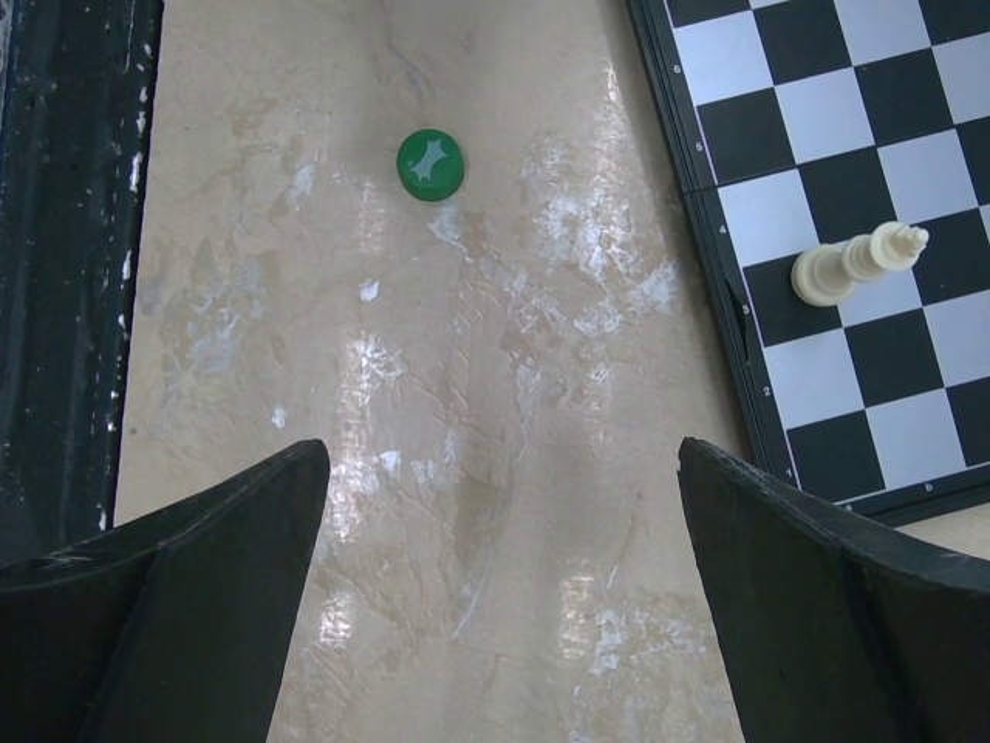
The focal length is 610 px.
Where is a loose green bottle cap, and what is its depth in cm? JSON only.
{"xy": [430, 163], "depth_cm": 26.6}
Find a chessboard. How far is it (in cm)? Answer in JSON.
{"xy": [836, 202], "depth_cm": 25.7}
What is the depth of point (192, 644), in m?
0.087
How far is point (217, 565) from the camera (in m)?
0.094
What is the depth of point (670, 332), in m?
0.276
